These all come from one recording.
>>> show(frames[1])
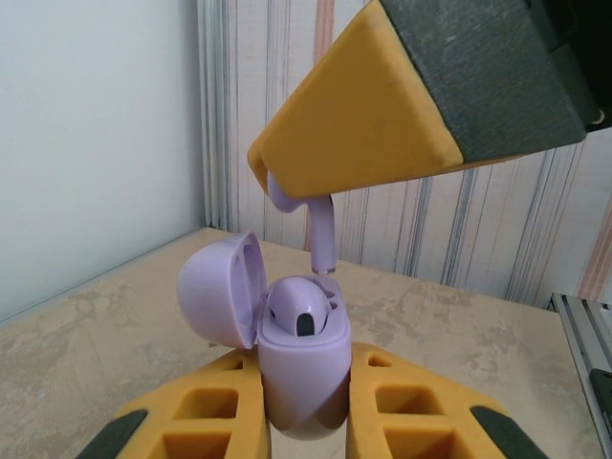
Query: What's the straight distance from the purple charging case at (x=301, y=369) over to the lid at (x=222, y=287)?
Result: 2.2 cm
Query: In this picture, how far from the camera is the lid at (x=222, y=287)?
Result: 7.3 cm
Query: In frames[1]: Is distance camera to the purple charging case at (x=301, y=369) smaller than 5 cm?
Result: No
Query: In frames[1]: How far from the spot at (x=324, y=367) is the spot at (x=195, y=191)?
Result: 92.3 cm
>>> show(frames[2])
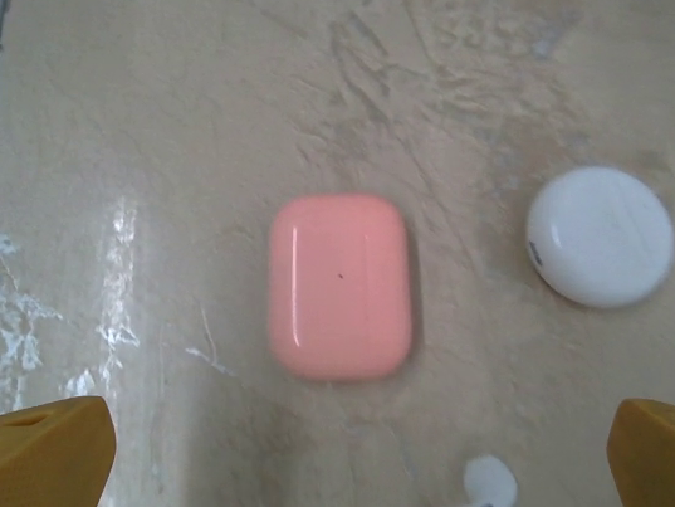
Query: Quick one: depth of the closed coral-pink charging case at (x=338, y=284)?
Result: 15.6 cm
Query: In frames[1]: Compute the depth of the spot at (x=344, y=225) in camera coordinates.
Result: 79.5 cm
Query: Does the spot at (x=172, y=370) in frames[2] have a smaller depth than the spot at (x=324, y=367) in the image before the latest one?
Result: No
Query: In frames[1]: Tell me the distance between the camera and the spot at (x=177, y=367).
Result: 44.7 cm
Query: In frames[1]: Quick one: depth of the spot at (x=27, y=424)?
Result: 36.6 cm
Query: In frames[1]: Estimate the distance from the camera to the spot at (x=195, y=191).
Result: 94.5 cm
